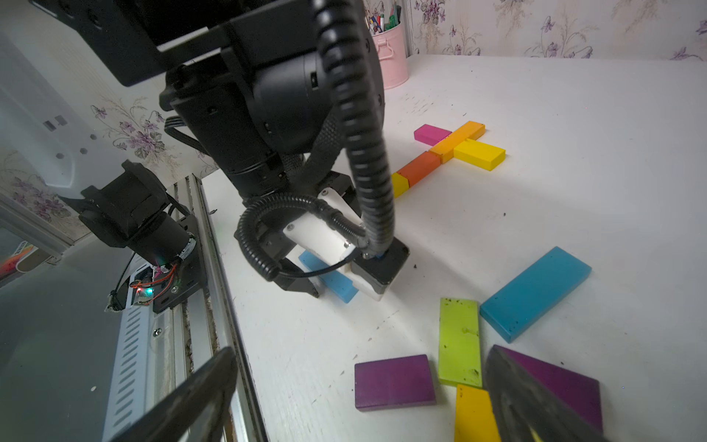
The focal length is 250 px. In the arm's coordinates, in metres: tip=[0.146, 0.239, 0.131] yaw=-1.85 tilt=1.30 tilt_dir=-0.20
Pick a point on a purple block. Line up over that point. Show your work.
Purple block: pixel (394, 380)
Where the gripper would land: (406, 429)
Error right in the image ≈ -0.004 m
Error up in the image ≈ 0.025 m
Image right, in the arm's axes = (cos(yaw), sin(yaw)) = (cos(-1.85), sin(-1.85)) = (-0.276, -0.961)
Image up, in the arm's axes = (-sin(yaw), cos(yaw)) = (0.961, -0.276)
Move = error right · image right + error up · image up = -0.004 · (-0.276, -0.961) + 0.025 · (0.961, -0.276) = (0.025, -0.003) m
New position = tip + move = (0.146, 0.239) + (0.025, -0.003) = (0.171, 0.236) m
Distance to move = √(0.025² + (-0.003)²) = 0.025 m
Lined up to begin with (within 0.02 m)? 0.025 ≥ 0.02, so no
